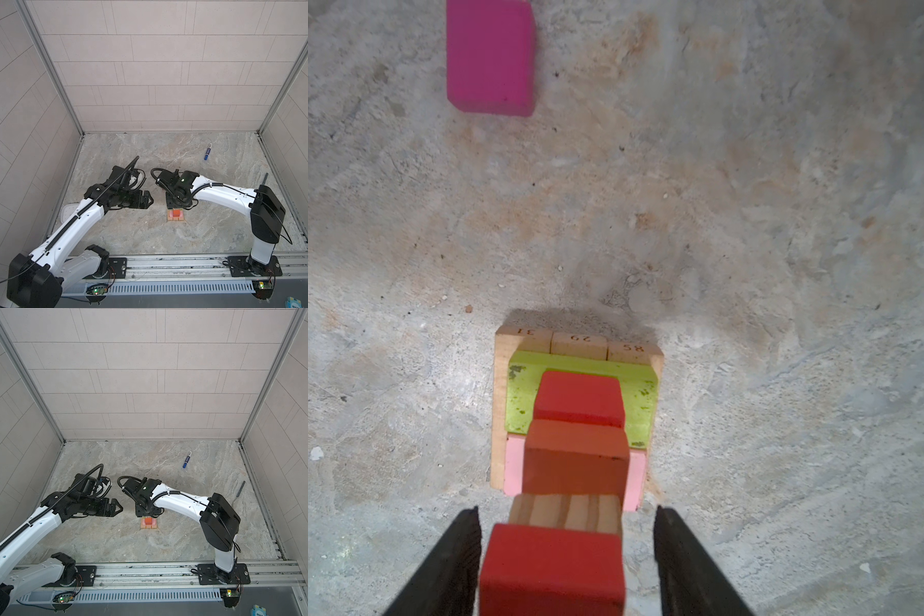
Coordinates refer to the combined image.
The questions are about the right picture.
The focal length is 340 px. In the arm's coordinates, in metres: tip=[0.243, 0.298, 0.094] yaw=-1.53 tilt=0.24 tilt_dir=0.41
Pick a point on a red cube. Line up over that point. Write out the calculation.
Red cube: at (552, 570)
Going straight down, the gripper lands at: (576, 399)
Error right in the image ≈ -0.001 m
Error up in the image ≈ 0.008 m (as if seen from straight overhead; perspective puts the point's pixel below the landing spot)
Image right, in the arm's axes = (cos(yaw), sin(yaw)) = (cos(-1.53), sin(-1.53)) = (0.041, -0.999)
Image up, in the arm's axes = (-sin(yaw), cos(yaw)) = (0.999, 0.041)
Move = error right * image right + error up * image up = -0.001 * (0.041, -0.999) + 0.008 * (0.999, 0.041) = (0.008, 0.001) m
Target = tip + move = (0.243, 0.298) + (0.008, 0.001) = (0.251, 0.299) m
Length of the move = sqrt(0.008^2 + 0.001^2) = 0.008 m
Already lined up (within 0.02 m)? 0.008 < 0.02, so yes
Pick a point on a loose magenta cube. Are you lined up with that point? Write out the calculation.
Loose magenta cube: at (490, 55)
Going straight down, the gripper lands at: (576, 399)
Error right in the image ≈ -0.031 m
Error up in the image ≈ 0.131 m
Image right, in the arm's axes = (cos(yaw), sin(yaw)) = (cos(-1.53), sin(-1.53)) = (0.041, -0.999)
Image up, in the arm's axes = (-sin(yaw), cos(yaw)) = (0.999, 0.041)
Move = error right * image right + error up * image up = -0.031 * (0.041, -0.999) + 0.131 * (0.999, 0.041) = (0.130, 0.036) m
Target = tip + move = (0.243, 0.298) + (0.130, 0.036) = (0.373, 0.334) m
Length of the move = sqrt(0.130^2 + 0.036^2) = 0.135 m
Lined up (within 0.02 m)? 0.135 >= 0.02, so no
